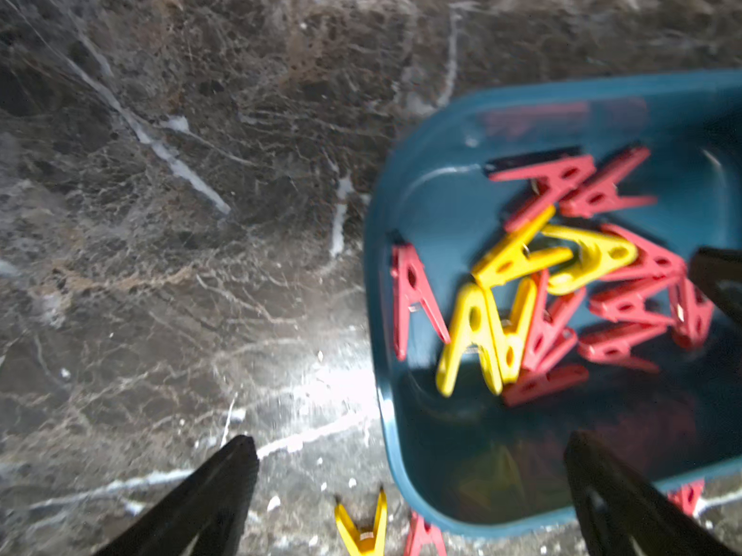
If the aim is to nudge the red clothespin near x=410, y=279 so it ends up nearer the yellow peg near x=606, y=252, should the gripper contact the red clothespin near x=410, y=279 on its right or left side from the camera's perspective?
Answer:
Left
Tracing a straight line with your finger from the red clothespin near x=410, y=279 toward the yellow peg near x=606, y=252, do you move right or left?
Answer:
Right
